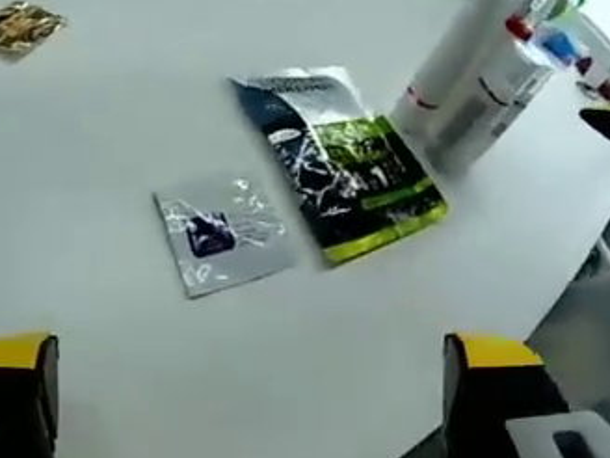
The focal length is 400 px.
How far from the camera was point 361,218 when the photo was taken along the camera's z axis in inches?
9.71

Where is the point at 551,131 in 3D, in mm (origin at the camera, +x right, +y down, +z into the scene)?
(398, -132, 521)

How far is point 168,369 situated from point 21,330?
0.069 metres

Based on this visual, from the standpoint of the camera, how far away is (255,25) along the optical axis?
1.058 ft

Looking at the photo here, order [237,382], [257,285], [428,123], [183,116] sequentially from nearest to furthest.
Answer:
[237,382] < [257,285] < [183,116] < [428,123]

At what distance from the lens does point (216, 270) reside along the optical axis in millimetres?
194

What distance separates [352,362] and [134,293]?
11.6cm

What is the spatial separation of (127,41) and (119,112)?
0.255 feet

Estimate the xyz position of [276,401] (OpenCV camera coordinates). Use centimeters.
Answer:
(-1.1, 8.3, 17.5)

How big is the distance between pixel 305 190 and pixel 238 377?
118mm

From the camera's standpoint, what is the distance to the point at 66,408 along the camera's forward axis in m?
0.132

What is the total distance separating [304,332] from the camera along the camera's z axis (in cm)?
19.8

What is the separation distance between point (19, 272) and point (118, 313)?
52 millimetres

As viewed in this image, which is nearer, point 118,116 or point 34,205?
point 34,205

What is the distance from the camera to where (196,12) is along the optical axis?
11.78 inches

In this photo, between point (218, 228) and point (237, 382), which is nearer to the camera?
point (237, 382)

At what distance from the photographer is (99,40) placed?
0.236 metres

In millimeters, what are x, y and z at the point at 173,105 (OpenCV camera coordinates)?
(-85, -79, 235)

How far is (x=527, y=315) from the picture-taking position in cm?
27.6

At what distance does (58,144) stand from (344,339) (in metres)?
0.193

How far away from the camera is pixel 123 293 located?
0.169 meters

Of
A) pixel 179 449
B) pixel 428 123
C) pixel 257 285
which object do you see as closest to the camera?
pixel 179 449
